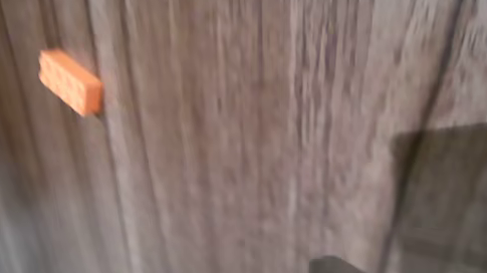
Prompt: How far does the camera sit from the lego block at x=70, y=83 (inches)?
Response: 6.7 in

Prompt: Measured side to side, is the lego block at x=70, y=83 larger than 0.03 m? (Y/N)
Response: N

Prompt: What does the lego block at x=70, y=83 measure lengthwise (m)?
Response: 0.041 m

